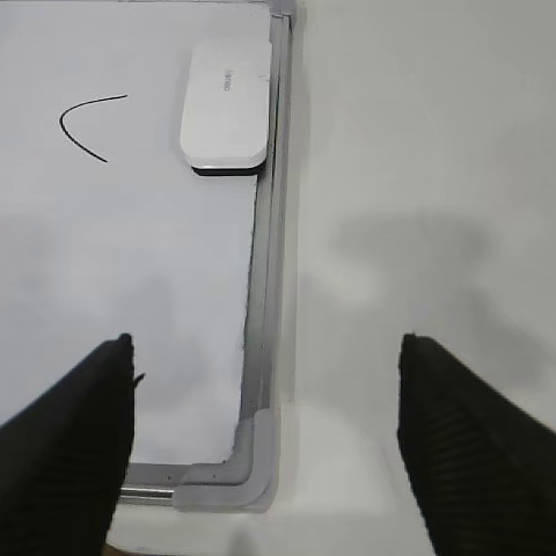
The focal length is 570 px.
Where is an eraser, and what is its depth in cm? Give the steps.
Location: (225, 104)
Opposite edges: (184, 102), (269, 105)
Span in the image = √((269 - 184)² + (105 - 102)²) = 85 px
Physical span ≈ 6.1 cm
Depth = focal length · physical span / span in the image = 570 · 6.1 / 85 = 40.9 cm
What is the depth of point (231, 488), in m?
0.287
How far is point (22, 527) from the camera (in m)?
0.068
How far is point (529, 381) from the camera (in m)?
0.328
